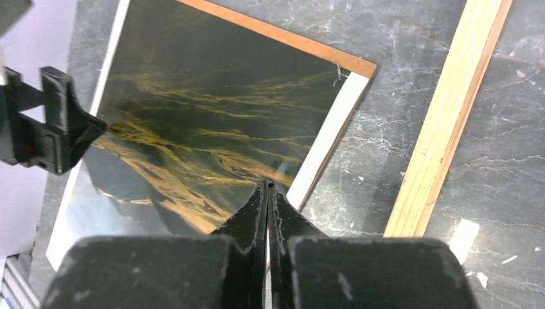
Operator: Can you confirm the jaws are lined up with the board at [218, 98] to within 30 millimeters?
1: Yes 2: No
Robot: 2
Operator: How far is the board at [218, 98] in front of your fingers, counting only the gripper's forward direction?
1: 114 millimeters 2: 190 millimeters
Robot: 1
